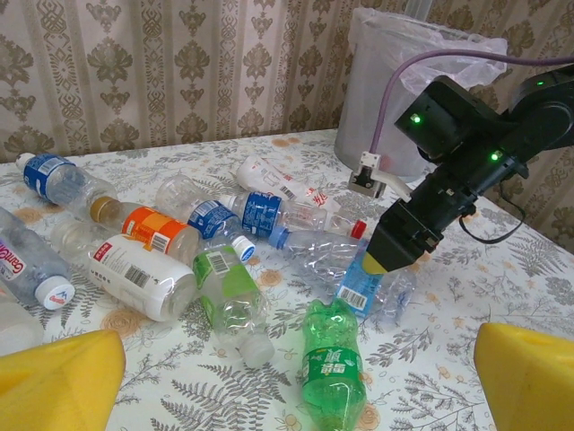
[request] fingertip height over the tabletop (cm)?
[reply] around 27.4 centimetres
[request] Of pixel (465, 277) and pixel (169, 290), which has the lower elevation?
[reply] pixel (465, 277)
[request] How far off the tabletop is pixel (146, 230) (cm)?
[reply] around 5.4 centimetres
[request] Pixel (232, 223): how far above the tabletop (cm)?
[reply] around 4.8 centimetres
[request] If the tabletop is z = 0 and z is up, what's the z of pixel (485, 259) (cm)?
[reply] around 0.0 centimetres
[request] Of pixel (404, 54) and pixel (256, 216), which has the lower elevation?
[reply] pixel (256, 216)
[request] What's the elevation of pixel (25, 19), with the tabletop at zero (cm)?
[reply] around 21.2 centimetres
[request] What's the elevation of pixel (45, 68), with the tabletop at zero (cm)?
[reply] around 14.6 centimetres
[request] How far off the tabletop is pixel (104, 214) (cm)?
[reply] around 3.0 centimetres
